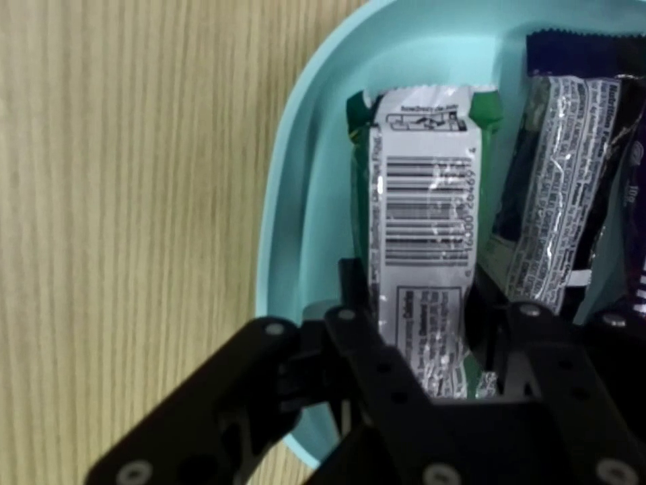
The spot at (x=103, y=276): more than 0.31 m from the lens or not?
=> No
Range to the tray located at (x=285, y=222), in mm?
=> 164 mm
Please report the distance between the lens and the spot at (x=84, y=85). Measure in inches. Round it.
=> 6 in
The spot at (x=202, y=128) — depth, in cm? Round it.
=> 17 cm
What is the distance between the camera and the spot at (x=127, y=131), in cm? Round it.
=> 16 cm
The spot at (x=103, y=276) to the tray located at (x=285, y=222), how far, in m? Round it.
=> 0.07 m
